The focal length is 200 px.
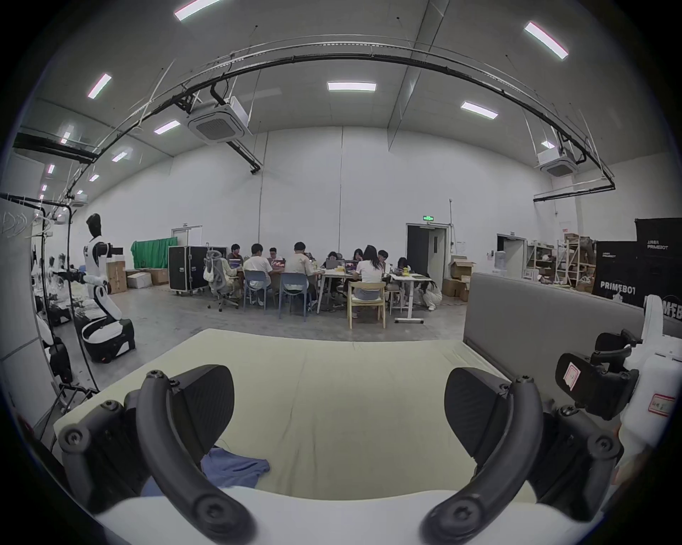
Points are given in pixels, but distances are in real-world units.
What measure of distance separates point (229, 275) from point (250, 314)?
0.903 meters

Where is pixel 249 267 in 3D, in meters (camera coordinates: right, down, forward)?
(-1.631, -0.115, 3.363)

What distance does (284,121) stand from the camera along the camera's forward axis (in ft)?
16.943

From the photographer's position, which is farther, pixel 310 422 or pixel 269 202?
pixel 269 202

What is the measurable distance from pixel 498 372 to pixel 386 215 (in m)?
5.634

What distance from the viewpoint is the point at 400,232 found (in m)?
5.953

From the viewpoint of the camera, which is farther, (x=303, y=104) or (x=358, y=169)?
(x=358, y=169)

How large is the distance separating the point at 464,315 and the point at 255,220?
6291mm

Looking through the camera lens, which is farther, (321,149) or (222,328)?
(321,149)

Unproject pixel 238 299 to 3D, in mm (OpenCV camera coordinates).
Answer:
(-2227, 568, 3988)

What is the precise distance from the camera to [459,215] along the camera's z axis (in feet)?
19.251

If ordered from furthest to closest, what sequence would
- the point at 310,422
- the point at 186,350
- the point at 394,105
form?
the point at 394,105, the point at 186,350, the point at 310,422

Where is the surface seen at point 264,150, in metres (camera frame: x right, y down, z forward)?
(-2.590, -4.188, 5.720)

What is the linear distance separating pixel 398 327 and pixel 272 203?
5.204 metres

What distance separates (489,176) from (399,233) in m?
4.497

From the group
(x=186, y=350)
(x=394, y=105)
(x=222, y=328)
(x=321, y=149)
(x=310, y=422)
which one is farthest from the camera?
(x=321, y=149)

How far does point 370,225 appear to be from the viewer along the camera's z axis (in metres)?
5.942

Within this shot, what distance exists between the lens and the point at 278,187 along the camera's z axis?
5.855 metres

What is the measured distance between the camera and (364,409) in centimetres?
67.7

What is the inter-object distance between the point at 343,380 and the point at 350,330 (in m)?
2.050

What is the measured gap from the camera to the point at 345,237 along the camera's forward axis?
5985 millimetres

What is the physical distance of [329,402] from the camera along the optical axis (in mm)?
717

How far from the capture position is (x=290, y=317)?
3393mm
